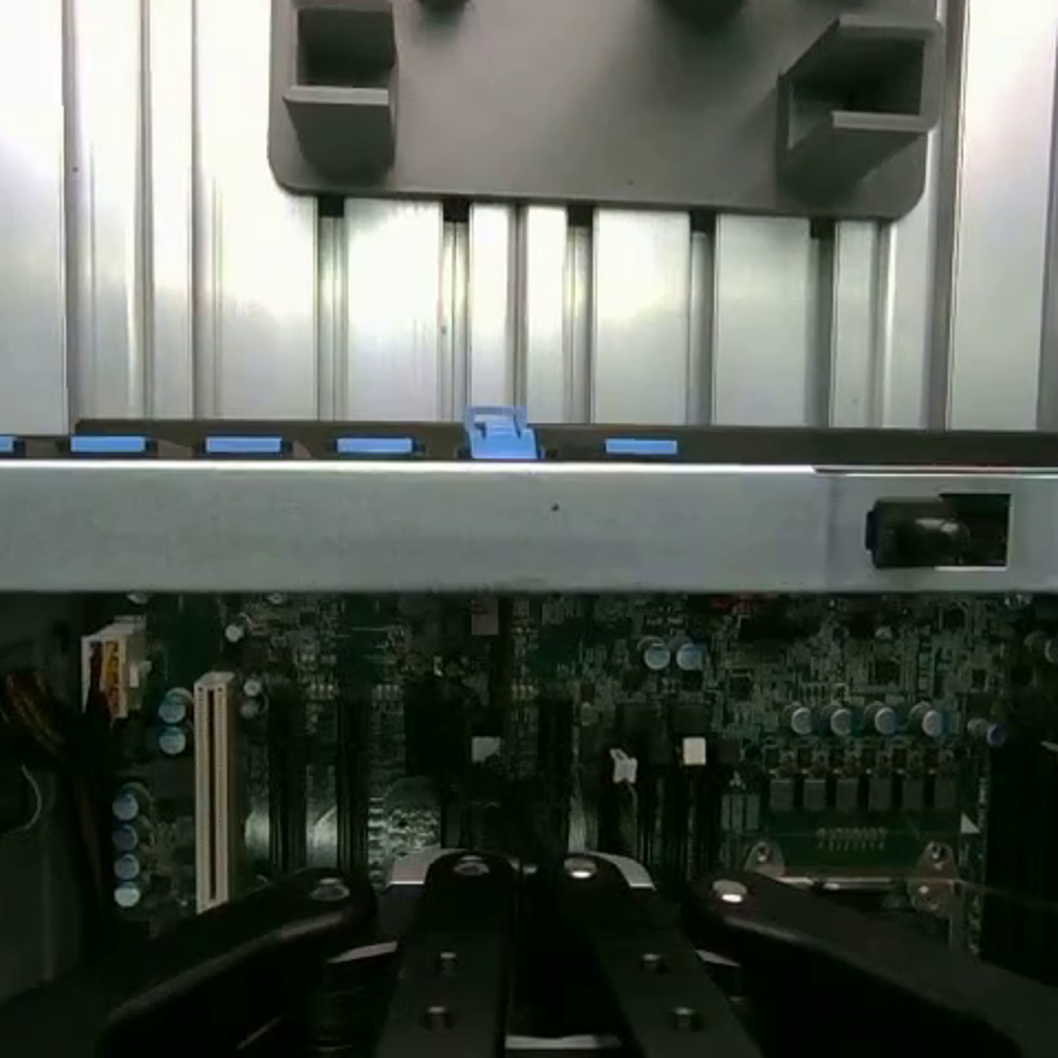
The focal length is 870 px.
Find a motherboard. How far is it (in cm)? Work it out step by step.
Location: (803, 739)
Endpoints: (117, 749), (987, 770)
Apparent span = √((987 - 117)² + (770 - 749)²) = 870 px
Actual span ≈ 27.1 cm
Depth = focal length · actual span / apparent span = 870 · 27.1 / 870 = 27.1 cm
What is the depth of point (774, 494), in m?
0.113
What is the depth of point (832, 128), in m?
0.237
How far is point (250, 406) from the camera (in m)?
0.274
